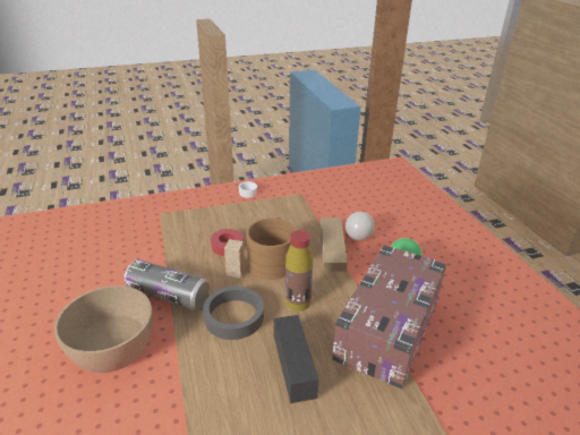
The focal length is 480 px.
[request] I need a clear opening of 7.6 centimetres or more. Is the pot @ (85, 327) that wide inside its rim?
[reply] yes
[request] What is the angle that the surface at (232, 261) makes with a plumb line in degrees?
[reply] approx. 0 degrees
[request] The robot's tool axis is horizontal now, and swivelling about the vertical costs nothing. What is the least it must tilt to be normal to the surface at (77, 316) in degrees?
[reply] approx. 12 degrees
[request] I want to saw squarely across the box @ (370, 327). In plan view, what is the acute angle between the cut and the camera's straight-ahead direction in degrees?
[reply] approx. 62 degrees
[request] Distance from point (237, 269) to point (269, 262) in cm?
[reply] approx. 5.9 centimetres
